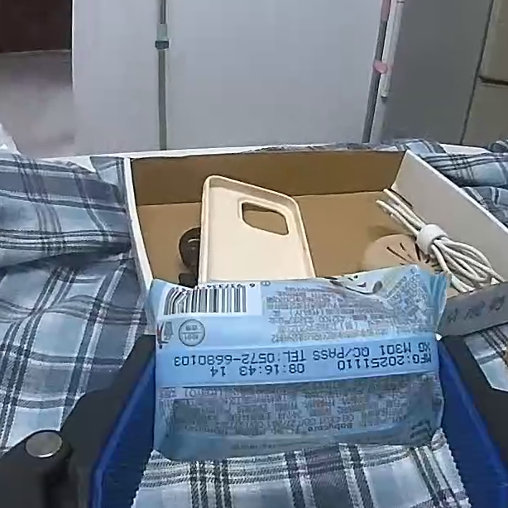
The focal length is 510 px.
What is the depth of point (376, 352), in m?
0.11
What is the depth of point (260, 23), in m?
1.36
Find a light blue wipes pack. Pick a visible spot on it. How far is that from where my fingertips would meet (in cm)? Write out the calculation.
Where the fingertips would meet: pixel (299, 344), depth: about 13.1 cm
Light blue wipes pack: pixel (322, 361), depth: about 10.4 cm
Forward = object depth - fingertip depth = 10.4 - 13.1 = -2.7 cm
Right of the fingertips: about 0.5 cm
Down from the fingertips: about -0.3 cm
Straight-line distance = sqrt(forward^2 + right^2 + down^2) = sqrt((-2.7)^2 + 0.5^2 + (-0.3)^2) = 2.8 cm
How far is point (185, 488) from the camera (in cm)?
18.6
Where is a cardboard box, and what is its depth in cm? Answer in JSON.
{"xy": [335, 189], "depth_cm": 42.8}
